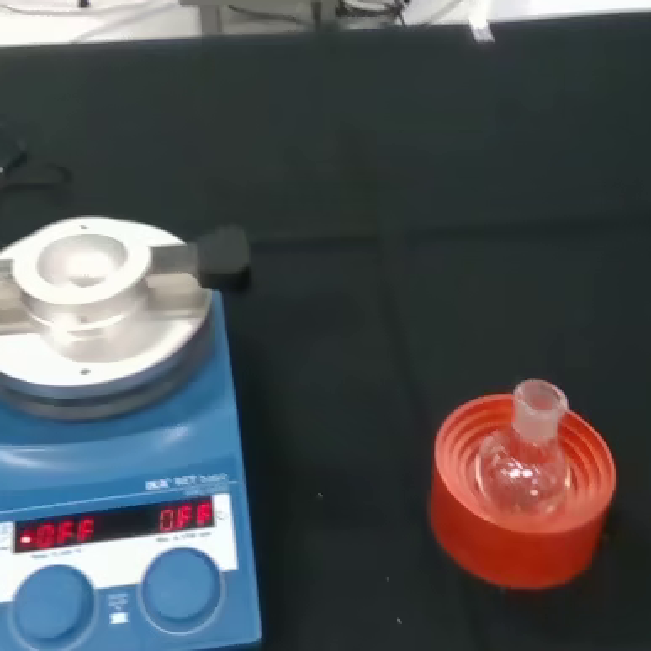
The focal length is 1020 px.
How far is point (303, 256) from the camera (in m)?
0.762
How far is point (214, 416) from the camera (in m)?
0.566
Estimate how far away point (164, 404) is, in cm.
57.1
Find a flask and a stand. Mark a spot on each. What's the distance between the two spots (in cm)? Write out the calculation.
Flask: pixel (523, 458), depth ≈ 54.3 cm
Stand: pixel (518, 557), depth ≈ 53.2 cm
Offset in the image plane ≈ 4.9 cm
Depth offset = 54.3 - 53.2 = 1.1 cm
Distance = sqrt(offset in the image plane^2 + depth offset^2) = sqrt(4.9^2 + 1.1^2) = 5.0 cm
